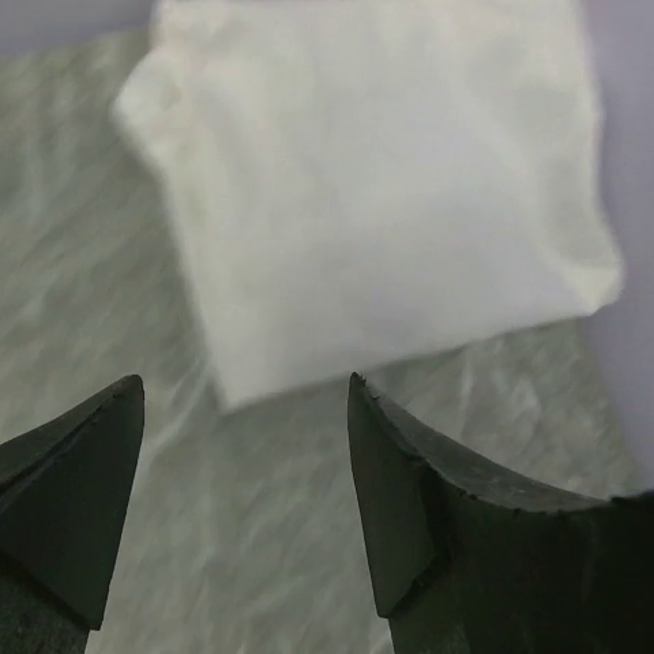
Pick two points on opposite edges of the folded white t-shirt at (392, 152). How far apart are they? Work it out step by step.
Real span: about 26.9 cm
Edges: (168, 212), (600, 98)
Span in pixels = sqrt((600 - 168)^2 + (212 - 98)^2) = 447 px
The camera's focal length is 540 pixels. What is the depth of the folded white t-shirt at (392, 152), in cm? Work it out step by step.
Depth = focal length * real span / span in pixels = 540 * 26.9 / 447 = 32.5 cm
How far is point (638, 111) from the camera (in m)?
0.30
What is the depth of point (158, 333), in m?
0.29
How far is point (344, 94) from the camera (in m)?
0.34
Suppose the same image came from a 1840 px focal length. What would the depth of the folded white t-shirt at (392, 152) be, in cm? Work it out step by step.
Depth = focal length * real span / span in pixels = 1840 * 26.9 / 447 = 110.7 cm
